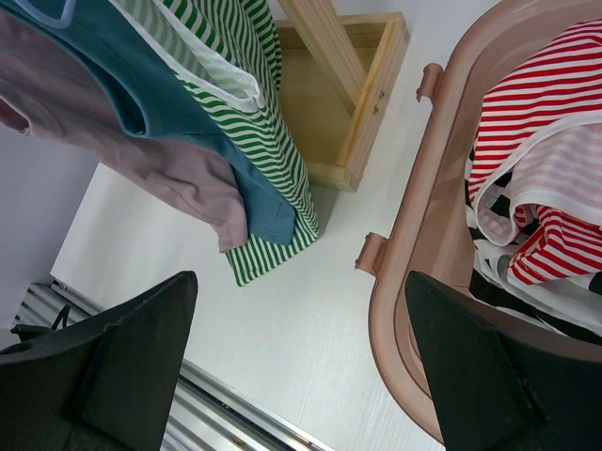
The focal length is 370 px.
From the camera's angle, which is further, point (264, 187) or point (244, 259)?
point (244, 259)

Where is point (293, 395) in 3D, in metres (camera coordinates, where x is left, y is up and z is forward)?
(0.014, -0.203, 0.449)

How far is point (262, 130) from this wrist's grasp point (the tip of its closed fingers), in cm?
17.0

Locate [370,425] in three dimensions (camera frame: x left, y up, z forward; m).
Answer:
(-0.072, -0.214, 0.401)

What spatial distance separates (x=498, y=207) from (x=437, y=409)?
0.974 ft

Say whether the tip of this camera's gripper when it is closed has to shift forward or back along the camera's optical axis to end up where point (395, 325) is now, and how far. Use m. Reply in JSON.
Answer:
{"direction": "forward", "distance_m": 0.181}

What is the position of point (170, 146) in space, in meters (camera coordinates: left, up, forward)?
(0.179, 0.111, 0.489)

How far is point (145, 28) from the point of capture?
0.752ft

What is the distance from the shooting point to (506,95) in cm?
32.9

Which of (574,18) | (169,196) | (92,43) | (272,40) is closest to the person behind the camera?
(92,43)

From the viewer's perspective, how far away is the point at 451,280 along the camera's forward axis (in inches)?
15.56

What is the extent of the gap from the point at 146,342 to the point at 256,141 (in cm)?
22.7

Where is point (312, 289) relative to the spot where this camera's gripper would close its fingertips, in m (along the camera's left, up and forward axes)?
(-0.012, -0.058, 0.327)

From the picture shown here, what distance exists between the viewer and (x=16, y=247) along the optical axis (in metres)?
0.737

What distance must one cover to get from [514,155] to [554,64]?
0.255ft

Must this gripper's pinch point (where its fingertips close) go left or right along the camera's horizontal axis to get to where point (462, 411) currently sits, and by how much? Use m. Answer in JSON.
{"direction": "right", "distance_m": 0.044}

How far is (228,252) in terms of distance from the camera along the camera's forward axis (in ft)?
1.814

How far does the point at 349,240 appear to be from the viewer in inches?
18.61

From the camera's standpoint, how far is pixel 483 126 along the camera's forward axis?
346 mm

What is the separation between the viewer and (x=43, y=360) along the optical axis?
0.204ft

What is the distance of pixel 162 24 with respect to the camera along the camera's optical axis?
9.25 inches

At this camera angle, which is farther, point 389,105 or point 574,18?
point 389,105

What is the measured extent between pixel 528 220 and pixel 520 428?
0.298 m

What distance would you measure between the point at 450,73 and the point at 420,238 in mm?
164

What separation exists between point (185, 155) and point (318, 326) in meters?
0.289

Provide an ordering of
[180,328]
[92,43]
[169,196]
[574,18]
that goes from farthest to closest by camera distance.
[169,196], [574,18], [92,43], [180,328]

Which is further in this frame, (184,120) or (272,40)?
(272,40)
